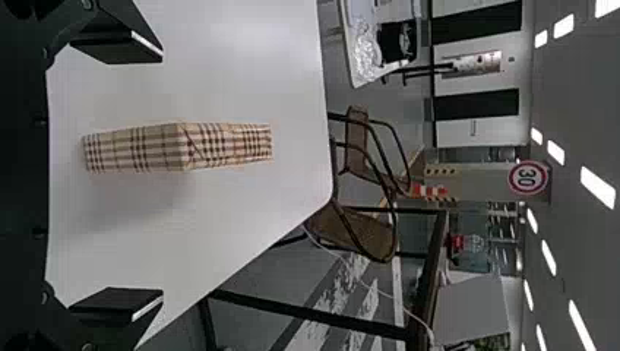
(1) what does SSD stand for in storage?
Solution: Solid-state drive
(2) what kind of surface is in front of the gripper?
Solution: It's a plain white tabletop.
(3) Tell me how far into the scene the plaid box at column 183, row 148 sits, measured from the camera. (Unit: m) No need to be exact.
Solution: Estimated at 0.2 m.
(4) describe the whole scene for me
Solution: The camera view is rotated sideways, with a beige plaid package lying on a white table between two black gripper fingers. Beyond the table are brown chairs with dark frames, other tables, and a round red-bordered sign reading 30. The room has a grey floor with white markings and rows of bright ceiling lights.
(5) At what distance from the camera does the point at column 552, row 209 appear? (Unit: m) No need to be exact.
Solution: 6.6 m.
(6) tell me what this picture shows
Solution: A sideways view of a beige plaid box-like package on a white table, with black gripper fingers at the edge and a large indoor room behind.
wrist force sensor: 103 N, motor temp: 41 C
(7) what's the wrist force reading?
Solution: The wrist force sensor reads 103 N.
